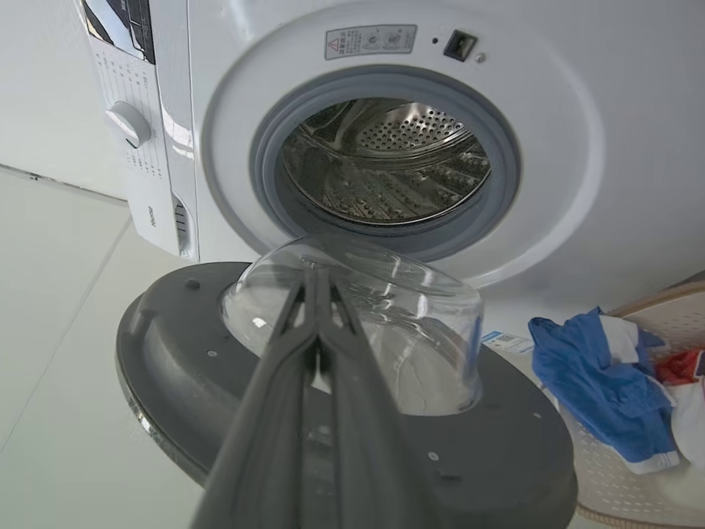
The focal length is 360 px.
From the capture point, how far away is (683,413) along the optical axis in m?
0.450

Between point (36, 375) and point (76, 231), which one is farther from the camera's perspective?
point (76, 231)

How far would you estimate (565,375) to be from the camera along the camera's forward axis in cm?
55.1

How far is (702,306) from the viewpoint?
1.431ft

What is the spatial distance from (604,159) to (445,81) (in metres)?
0.182

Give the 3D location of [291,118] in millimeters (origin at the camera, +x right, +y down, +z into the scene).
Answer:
(-67, -160, 392)

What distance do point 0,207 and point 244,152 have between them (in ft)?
4.069

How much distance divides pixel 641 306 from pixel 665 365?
0.098 m

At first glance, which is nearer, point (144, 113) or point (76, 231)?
point (144, 113)

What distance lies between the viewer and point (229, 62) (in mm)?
333

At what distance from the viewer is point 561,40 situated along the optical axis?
29.8cm

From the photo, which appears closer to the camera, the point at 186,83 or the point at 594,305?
the point at 186,83

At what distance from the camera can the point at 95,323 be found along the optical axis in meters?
0.976

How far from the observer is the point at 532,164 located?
0.425m

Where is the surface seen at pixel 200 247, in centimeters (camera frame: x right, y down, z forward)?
(-26.8, -3.0, 61.3)

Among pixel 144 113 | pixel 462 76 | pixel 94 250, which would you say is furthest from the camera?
pixel 94 250

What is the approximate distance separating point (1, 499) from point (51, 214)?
851mm

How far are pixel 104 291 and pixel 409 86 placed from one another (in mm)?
1084

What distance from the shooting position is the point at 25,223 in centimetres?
107.9

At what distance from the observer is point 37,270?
1.011 metres

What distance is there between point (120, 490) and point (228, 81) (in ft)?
3.067

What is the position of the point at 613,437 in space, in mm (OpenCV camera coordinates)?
(345, 230, 510)

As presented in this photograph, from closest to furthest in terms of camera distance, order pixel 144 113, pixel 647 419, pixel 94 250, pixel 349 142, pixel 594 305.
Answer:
pixel 144 113 < pixel 647 419 < pixel 594 305 < pixel 349 142 < pixel 94 250
